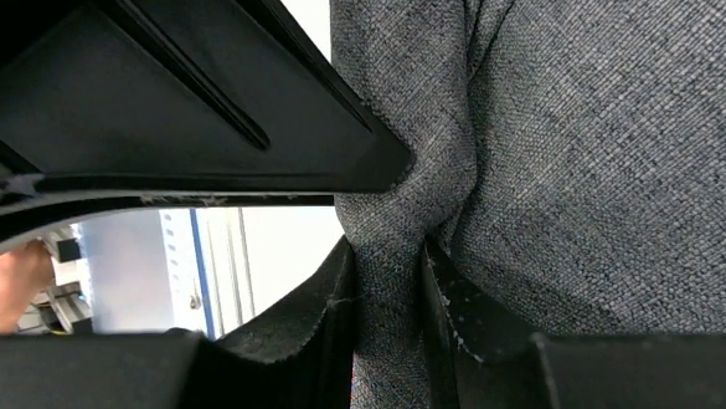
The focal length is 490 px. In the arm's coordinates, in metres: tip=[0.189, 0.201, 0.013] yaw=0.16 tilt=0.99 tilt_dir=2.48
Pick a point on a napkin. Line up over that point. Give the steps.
Napkin: at (621, 72)
Where the gripper would land: (414, 244)
Error right in the image ≈ 0.060 m
Error up in the image ≈ 0.053 m
Image right, in the arm's axes = (cos(yaw), sin(yaw)) = (cos(0.16), sin(0.16)) = (0.987, 0.159)
Image up, in the arm's axes = (-sin(yaw), cos(yaw)) = (-0.159, 0.987)
Move = error right × image right + error up × image up = 0.060 × (0.987, 0.159) + 0.053 × (-0.159, 0.987) = (0.051, 0.062) m
New position = tip + move = (0.189, 0.201) + (0.051, 0.062) = (0.240, 0.263) m
Length of the move = √(0.051² + 0.062²) = 0.080 m
Lined up before the move (within 0.02 m)? 0.080 ≥ 0.02, so no
